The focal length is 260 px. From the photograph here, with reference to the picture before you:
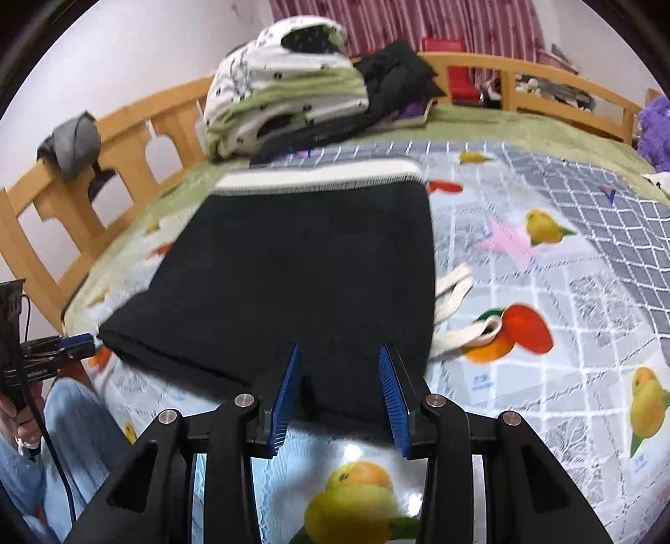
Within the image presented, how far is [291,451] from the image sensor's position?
0.14 metres

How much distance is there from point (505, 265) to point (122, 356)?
17.41 inches

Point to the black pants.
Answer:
(300, 267)

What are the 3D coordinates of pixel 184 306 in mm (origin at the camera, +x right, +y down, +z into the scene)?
(-131, 28, 198)

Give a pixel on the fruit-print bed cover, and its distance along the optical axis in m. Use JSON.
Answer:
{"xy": [546, 377], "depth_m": 0.129}

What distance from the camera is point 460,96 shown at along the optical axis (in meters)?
1.29

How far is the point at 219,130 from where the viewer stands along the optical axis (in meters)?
0.71

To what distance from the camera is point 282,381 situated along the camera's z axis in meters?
0.09

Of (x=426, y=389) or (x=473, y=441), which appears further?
(x=426, y=389)

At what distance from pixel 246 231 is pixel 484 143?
534mm

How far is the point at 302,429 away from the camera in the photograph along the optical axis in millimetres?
149

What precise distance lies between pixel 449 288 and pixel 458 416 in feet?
0.54

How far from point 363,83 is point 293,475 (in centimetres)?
82.4

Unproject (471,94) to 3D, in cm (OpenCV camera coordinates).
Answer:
(89.3, -119.4, 125.4)

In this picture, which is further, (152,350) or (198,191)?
(198,191)

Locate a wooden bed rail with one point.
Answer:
[124,166]

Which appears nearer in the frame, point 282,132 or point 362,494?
point 362,494

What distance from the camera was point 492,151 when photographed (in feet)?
1.40

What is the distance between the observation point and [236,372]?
6.03 inches

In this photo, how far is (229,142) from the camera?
73.5 centimetres
